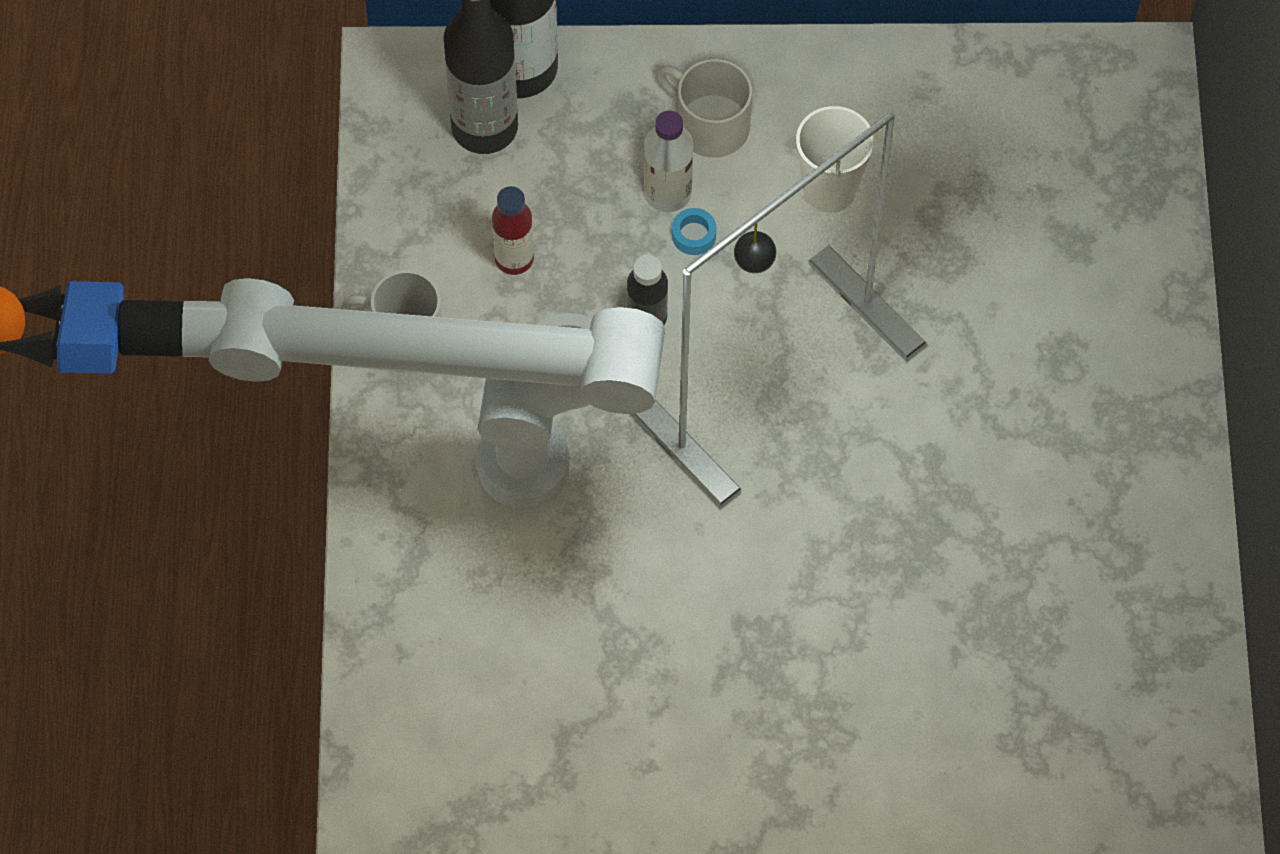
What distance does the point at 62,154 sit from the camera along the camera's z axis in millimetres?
5011

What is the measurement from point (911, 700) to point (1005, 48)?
807 mm

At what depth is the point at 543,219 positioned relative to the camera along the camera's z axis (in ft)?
13.235

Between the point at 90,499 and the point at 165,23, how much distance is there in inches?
29.09

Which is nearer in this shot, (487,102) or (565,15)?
(487,102)

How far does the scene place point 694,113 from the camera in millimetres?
4089

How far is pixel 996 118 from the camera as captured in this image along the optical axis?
161.10 inches

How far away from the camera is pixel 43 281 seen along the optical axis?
16.161 feet

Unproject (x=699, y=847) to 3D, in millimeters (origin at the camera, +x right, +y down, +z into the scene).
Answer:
(61, 432, 3718)

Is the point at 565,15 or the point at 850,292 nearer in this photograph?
the point at 850,292

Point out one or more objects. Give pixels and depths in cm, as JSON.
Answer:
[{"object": "ball", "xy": [755, 252], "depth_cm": 360.8}]

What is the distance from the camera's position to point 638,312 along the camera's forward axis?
3622mm

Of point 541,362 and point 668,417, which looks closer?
point 541,362

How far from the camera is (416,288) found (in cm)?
392.4

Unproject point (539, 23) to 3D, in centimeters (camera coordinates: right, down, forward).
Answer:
(-11.0, -44.3, 397.4)

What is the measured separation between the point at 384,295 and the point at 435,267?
0.109 meters

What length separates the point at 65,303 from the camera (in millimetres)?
3763

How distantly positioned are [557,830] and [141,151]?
1631mm
